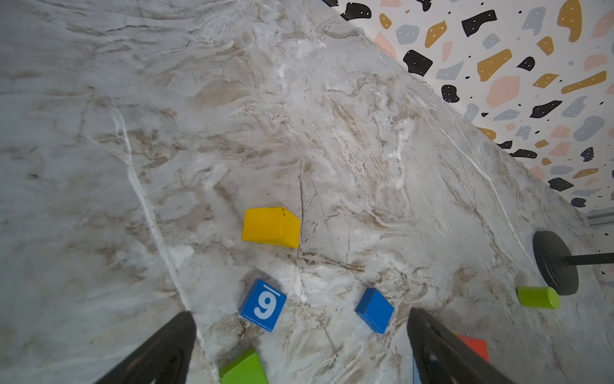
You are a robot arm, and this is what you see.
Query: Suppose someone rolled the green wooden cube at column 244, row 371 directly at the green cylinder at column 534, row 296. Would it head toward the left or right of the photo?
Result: right
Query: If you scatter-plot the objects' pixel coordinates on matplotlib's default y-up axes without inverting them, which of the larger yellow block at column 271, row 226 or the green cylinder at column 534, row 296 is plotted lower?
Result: the larger yellow block
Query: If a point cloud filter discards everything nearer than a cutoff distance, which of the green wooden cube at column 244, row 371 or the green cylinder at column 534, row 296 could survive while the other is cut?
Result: the green cylinder
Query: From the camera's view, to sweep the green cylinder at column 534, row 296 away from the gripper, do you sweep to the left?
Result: no
